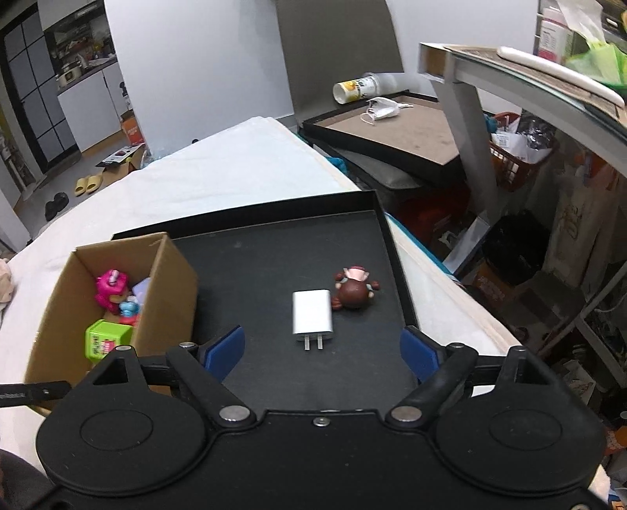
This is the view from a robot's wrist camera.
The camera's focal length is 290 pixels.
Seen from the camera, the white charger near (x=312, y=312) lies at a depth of 27.2 cm.
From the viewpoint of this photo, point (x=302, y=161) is 48.1 cm away.
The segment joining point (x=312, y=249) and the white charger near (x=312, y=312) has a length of 9.4 cm.
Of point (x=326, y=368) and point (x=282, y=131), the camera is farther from point (x=282, y=131).
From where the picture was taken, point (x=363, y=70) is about 70.8 cm away.
